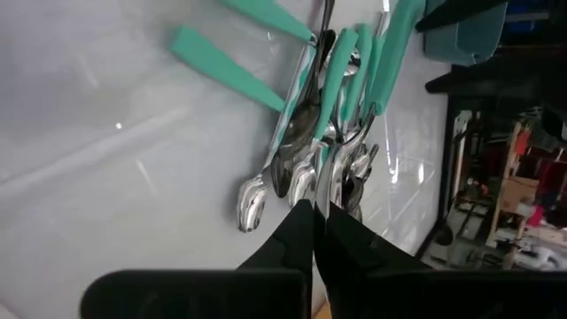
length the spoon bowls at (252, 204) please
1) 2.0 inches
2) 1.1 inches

1

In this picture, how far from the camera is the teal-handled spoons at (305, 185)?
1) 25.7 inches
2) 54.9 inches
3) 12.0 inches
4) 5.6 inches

3

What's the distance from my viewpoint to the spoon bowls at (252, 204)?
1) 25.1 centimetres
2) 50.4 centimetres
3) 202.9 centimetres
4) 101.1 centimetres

1

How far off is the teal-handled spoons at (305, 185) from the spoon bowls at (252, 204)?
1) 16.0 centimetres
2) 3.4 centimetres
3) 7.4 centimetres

3

